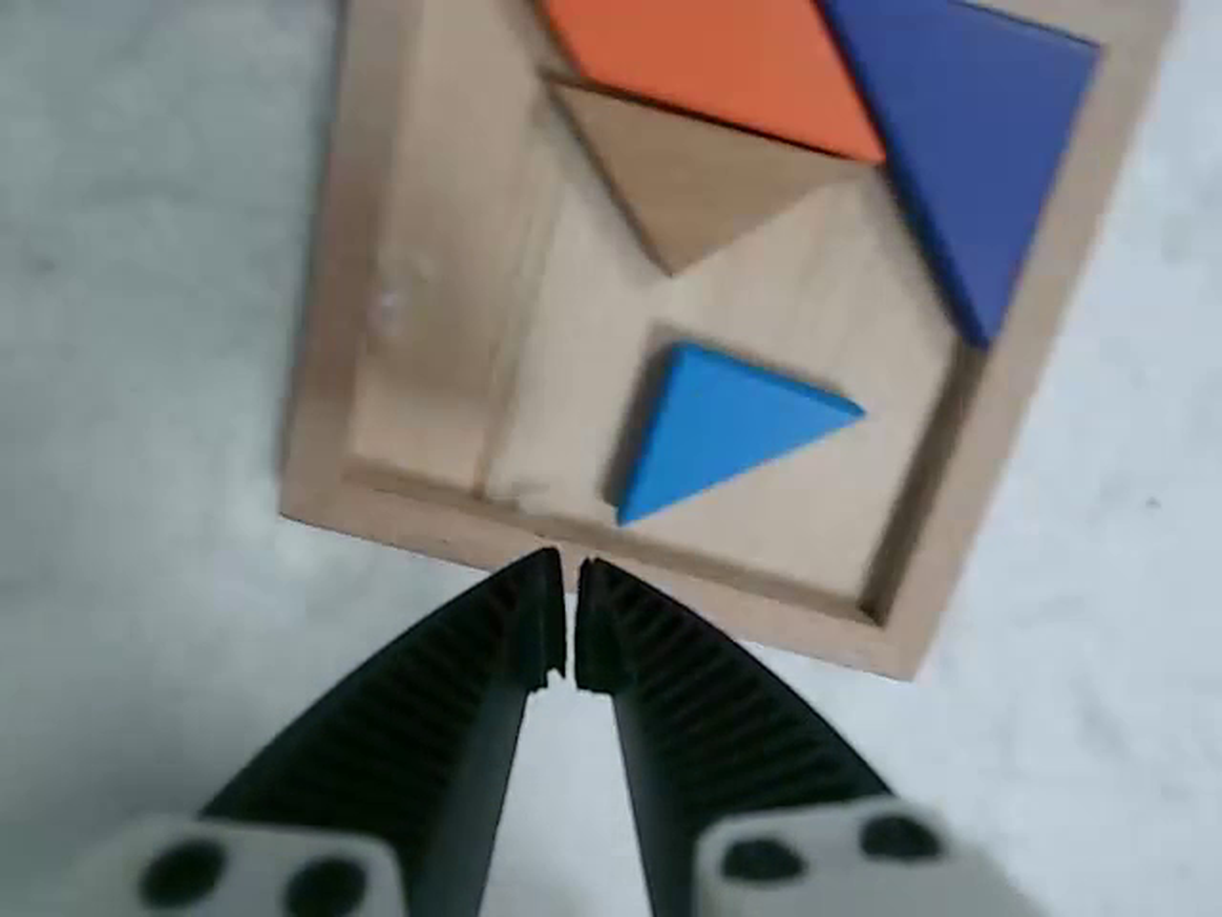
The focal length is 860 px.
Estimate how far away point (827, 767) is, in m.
0.088
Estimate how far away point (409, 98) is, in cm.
15.0
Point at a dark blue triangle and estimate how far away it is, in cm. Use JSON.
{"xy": [965, 113], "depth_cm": 14.9}
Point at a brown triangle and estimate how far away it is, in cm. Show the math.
Location: (686, 176)
Endpoints: (671, 271), (713, 122)
Size in pixels = √((713 - 671)² + (271 - 122)²) = 155 px
Physical size ≈ 2.6 cm
Distance = focal length · physical size / size in pixels = 860 · 2.6 / 155 = 14.4 cm
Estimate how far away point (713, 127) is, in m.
0.151
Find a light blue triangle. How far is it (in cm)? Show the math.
Location: (718, 423)
Endpoints: (683, 339), (743, 473)
Size in pixels = √((743 - 683)² + (473 - 339)²) = 147 px
Physical size ≈ 2.9 cm
Distance = focal length · physical size / size in pixels = 860 · 2.9 / 147 = 17.0 cm
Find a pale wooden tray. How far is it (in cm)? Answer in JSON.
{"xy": [413, 287], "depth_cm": 16.0}
